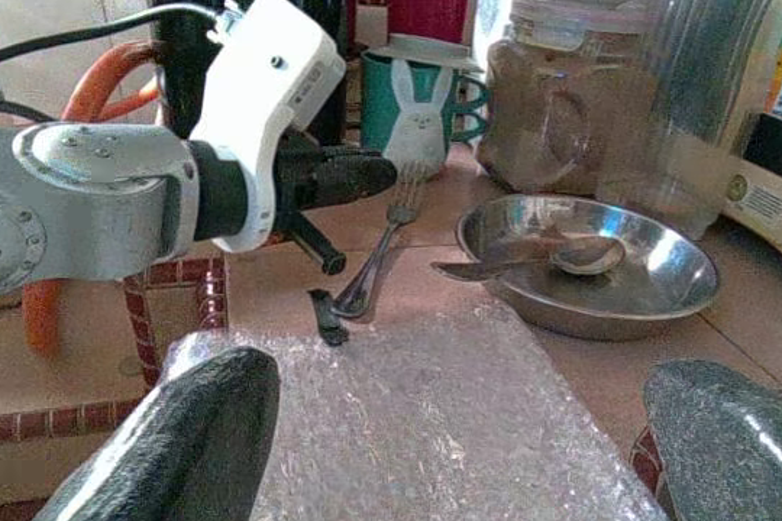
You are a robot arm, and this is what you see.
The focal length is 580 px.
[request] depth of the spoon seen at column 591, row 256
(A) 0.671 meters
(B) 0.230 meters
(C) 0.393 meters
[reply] C
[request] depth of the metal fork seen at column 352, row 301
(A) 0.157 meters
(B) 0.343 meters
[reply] B
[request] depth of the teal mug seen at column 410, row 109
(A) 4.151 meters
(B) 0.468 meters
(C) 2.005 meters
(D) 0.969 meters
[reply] B
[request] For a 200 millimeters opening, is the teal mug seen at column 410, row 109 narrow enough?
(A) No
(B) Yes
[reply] B
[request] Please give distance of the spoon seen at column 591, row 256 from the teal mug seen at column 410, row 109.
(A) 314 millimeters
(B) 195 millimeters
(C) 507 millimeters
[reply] B
